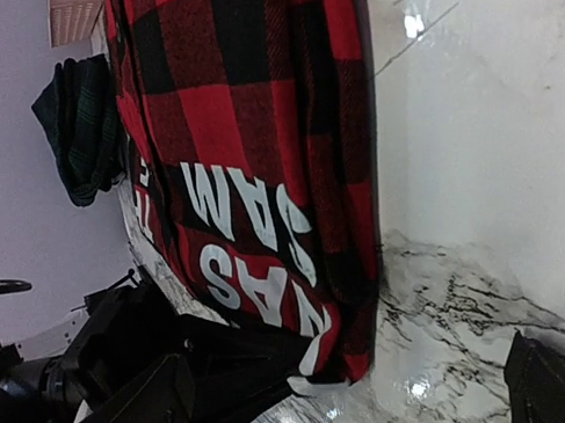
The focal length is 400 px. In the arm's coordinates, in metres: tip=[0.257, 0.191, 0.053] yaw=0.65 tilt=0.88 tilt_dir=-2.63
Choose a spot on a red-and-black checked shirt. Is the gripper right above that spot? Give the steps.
Red-and-black checked shirt: at (234, 39)
Where the gripper would land: (443, 309)
Gap right in the image: about -0.071 m
Gap up in the image: about 0.082 m
Image right, in the arm's axes = (cos(yaw), sin(yaw)) = (cos(0.65), sin(0.65)) = (0.796, 0.605)
Image up, in the arm's axes = (-sin(yaw), cos(yaw)) = (-0.605, 0.796)
Move = gap right * image right + gap up * image up = -0.071 * (0.796, 0.605) + 0.082 * (-0.605, 0.796) = (-0.106, 0.022) m
Target = tip + move = (0.257, 0.191) + (-0.106, 0.022) = (0.151, 0.213) m
Distance to move = sqrt((-0.106)^2 + 0.022^2) = 0.108 m
Lined up (within 0.02 m)? 0.108 >= 0.02, so no
